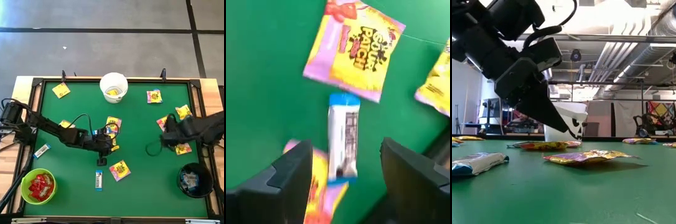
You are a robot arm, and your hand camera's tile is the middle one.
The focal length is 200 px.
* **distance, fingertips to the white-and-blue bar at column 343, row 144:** 9.4 cm
